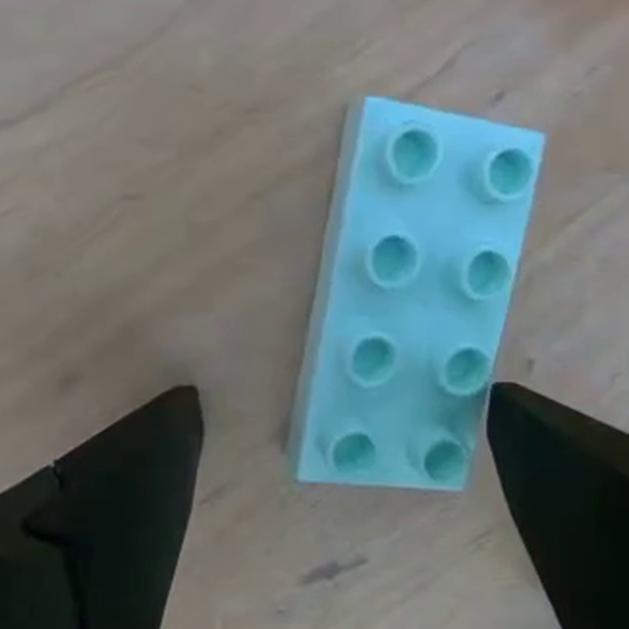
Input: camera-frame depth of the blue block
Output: 10 cm
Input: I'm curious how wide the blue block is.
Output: 3 cm
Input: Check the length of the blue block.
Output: 6 cm
